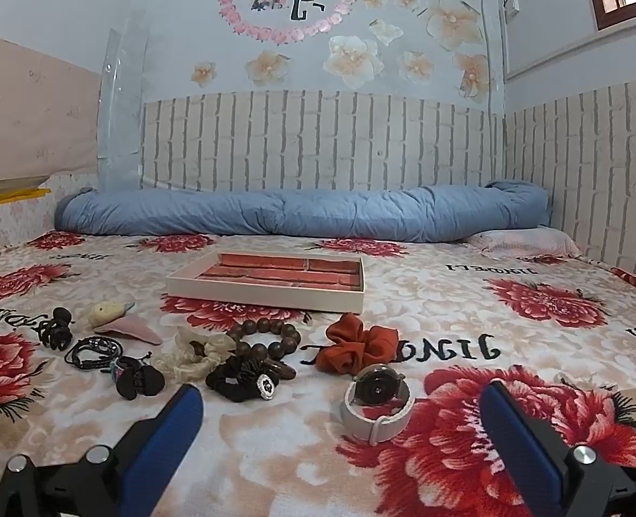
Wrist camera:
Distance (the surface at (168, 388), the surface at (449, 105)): 165 cm
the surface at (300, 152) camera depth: 150 cm
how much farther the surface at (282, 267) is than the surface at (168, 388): 46 cm
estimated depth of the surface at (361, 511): 15 cm
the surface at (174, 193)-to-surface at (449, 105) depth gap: 19 cm
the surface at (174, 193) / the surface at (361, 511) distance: 131 cm
